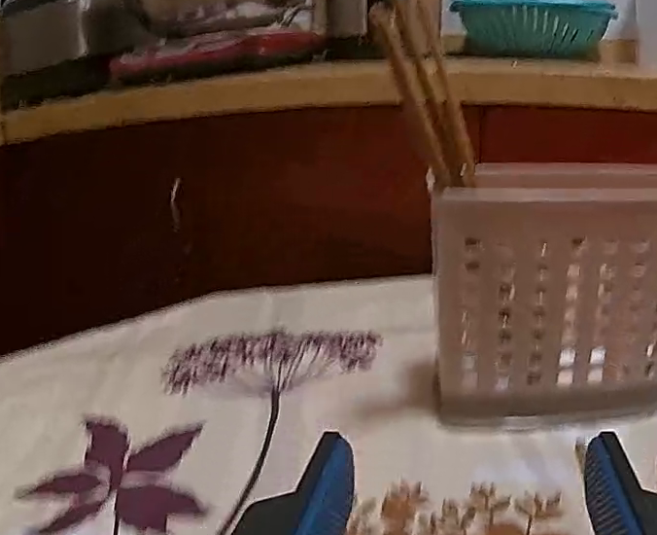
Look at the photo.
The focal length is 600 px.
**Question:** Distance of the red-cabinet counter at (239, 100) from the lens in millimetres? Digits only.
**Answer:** 713

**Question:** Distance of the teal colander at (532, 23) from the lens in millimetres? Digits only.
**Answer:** 864

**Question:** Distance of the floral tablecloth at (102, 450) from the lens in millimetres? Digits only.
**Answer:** 363

